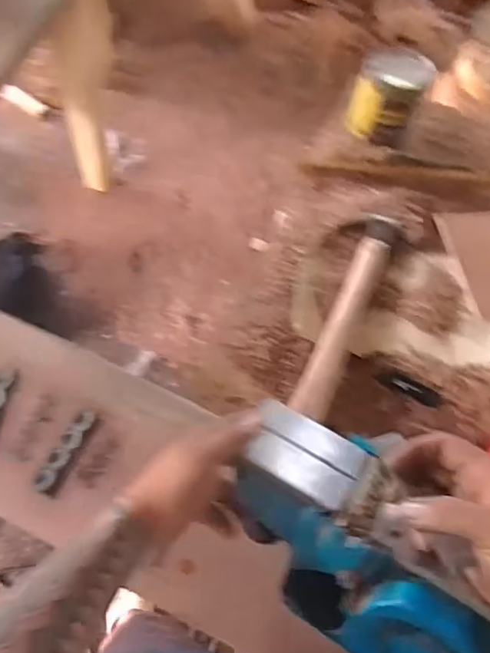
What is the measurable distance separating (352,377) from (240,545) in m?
0.32

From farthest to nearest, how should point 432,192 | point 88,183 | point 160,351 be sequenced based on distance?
1. point 88,183
2. point 160,351
3. point 432,192

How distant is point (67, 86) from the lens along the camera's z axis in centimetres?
162.0

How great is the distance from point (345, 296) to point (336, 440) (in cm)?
34.7

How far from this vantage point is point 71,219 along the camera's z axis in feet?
6.19

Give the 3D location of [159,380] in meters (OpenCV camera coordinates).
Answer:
(-0.284, 0.181, 1.685)

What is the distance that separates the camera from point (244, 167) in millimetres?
2102

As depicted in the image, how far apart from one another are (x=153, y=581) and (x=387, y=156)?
30.88 inches

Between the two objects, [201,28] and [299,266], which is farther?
[201,28]

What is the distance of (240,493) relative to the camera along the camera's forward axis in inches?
18.48

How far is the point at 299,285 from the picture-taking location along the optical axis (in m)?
0.82

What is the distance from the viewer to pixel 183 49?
220.8 centimetres

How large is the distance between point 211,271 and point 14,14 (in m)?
0.93

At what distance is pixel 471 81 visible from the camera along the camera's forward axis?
6.938 ft

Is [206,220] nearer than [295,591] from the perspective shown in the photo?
No

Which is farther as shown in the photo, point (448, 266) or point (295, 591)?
point (448, 266)

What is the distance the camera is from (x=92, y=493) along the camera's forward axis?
57.2 cm

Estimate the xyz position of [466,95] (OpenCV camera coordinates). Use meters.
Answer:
(0.843, -0.885, 2.139)

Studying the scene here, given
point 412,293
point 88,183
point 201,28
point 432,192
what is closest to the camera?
point 412,293

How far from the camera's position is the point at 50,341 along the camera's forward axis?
659 mm

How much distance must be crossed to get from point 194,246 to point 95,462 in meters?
1.34

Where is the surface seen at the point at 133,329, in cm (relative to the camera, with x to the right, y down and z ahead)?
(-37.5, 1.2, 170.7)

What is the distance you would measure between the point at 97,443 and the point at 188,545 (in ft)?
0.51
